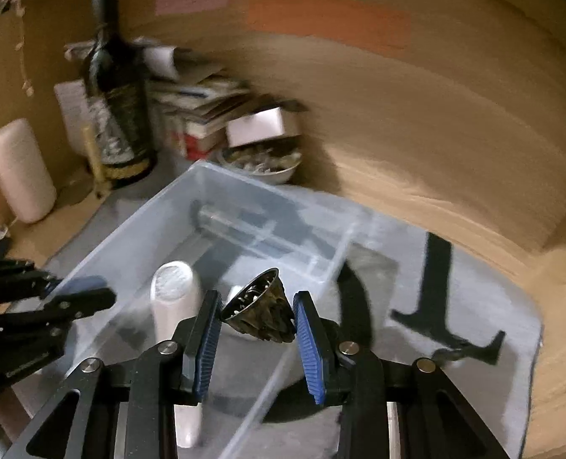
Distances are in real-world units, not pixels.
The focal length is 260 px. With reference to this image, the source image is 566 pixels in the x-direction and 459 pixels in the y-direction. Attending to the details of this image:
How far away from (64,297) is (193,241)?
153 mm

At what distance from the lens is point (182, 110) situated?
0.268 m

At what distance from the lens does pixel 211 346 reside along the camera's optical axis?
0.278 ft

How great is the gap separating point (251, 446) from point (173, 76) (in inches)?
14.54

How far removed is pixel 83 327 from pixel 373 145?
0.390 metres

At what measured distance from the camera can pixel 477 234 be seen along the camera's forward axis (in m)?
0.310

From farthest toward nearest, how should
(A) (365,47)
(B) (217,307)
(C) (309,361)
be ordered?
1. (A) (365,47)
2. (B) (217,307)
3. (C) (309,361)

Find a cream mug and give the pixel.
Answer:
[20, 172]

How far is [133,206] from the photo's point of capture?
0.280 m

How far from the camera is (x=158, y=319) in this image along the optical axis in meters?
0.169

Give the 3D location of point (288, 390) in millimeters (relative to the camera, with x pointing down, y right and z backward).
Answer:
(125, 7, -176)

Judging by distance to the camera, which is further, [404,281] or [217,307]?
[404,281]

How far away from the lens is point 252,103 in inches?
11.00

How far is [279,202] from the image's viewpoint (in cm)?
22.8

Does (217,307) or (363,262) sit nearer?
(217,307)

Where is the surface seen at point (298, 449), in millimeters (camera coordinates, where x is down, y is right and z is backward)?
(162, 17, -142)

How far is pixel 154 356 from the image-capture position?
0.216ft

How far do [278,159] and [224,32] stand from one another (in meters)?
0.212
